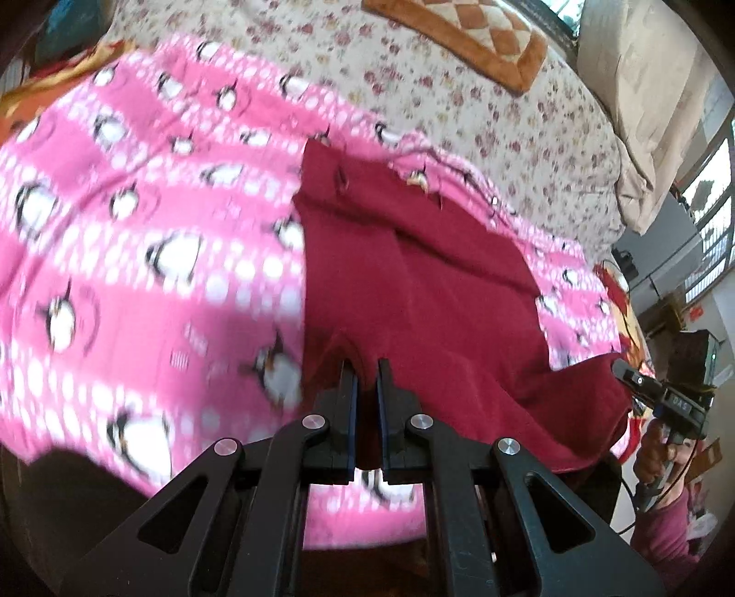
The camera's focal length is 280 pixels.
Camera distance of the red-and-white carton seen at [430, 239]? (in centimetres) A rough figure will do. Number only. Can't see any red-and-white carton.
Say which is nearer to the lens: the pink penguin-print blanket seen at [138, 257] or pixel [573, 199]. pink penguin-print blanket seen at [138, 257]
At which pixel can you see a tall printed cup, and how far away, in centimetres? Tall printed cup not visible.
